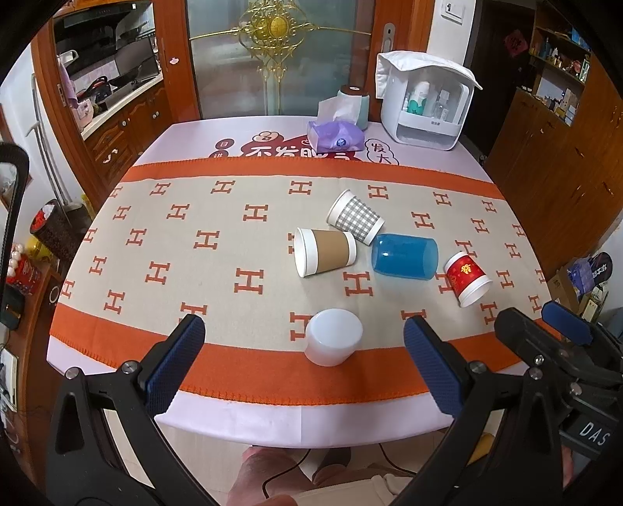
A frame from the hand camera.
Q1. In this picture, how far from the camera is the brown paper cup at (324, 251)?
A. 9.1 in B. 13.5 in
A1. B.

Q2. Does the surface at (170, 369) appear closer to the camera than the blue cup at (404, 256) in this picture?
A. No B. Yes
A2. B.

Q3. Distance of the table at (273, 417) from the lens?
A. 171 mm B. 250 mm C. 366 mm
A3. B.

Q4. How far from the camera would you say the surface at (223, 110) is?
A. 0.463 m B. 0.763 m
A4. B.

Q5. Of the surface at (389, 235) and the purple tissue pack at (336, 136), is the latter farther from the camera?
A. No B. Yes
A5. B.

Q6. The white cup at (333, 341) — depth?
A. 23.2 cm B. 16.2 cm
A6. A.

